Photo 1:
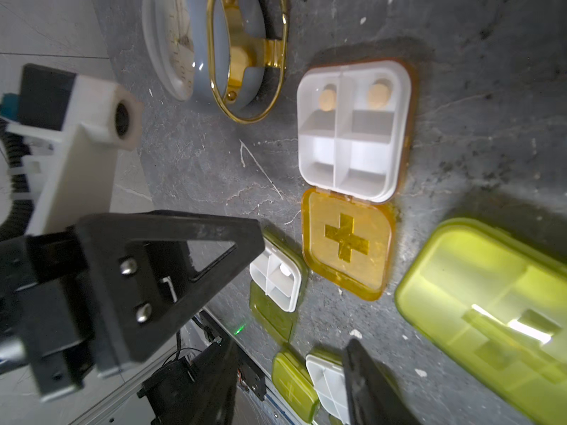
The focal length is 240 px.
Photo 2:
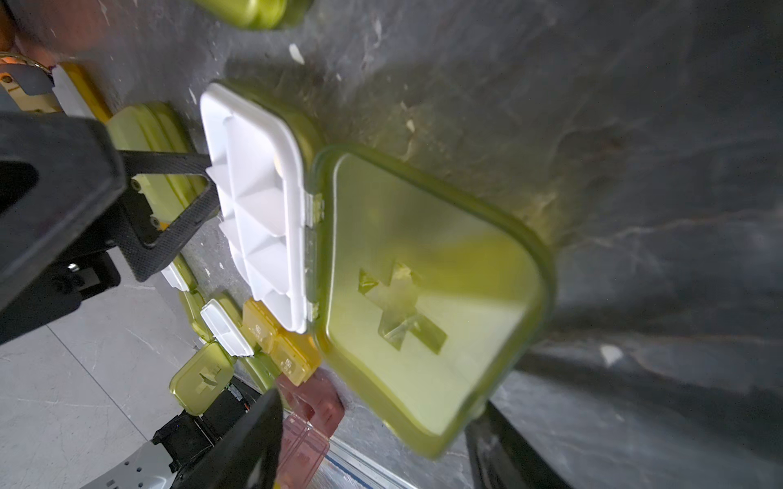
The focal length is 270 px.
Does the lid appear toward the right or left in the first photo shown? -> right
